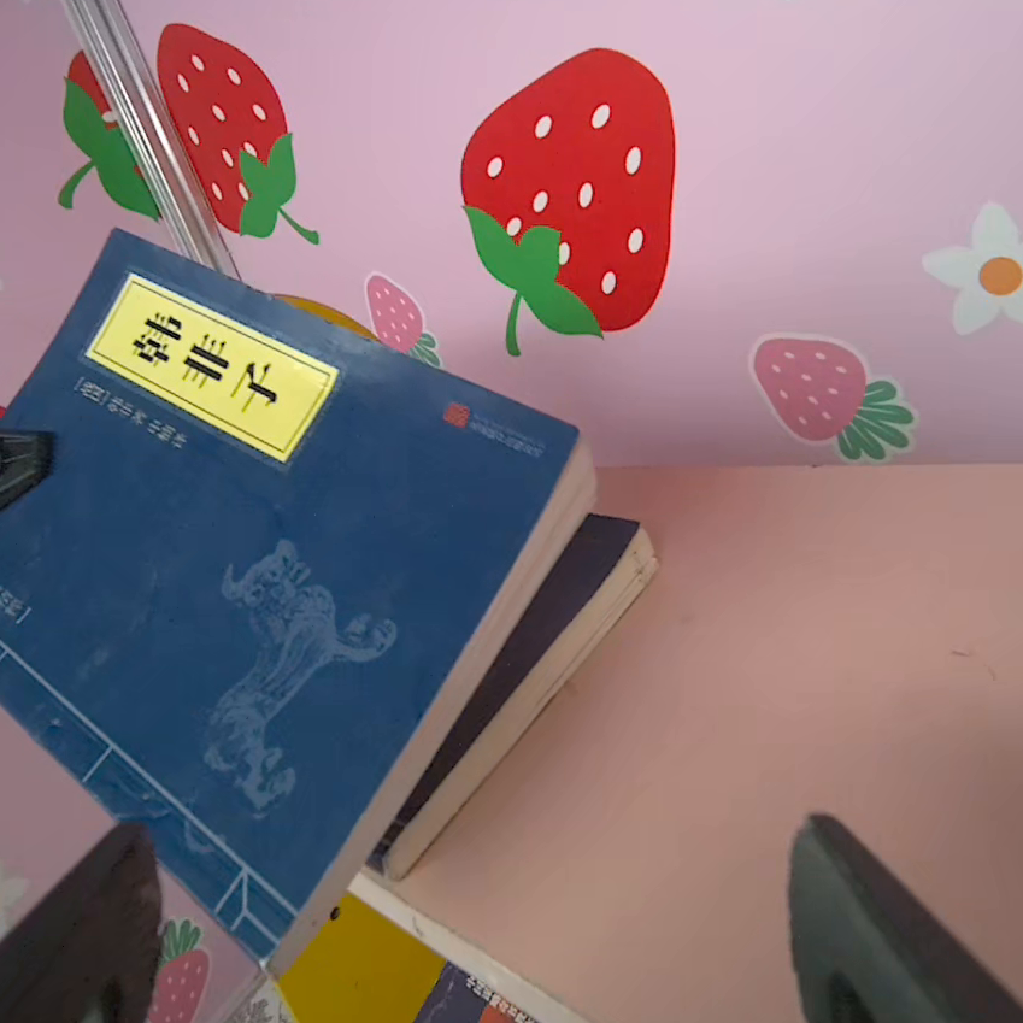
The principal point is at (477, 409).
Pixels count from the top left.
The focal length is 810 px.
> Tell me the coordinates of the navy book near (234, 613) in the camera's frame of reference, where the axes are x right, y down, z forward, in cm.
[-6.1, 4.9, 20.6]
> Could you estimate the x, y, z coordinates of the yellow label relative to the camera? I'd like them in cm, and the axes are x right, y down, z forward.
[-9.0, -1.7, 25.5]
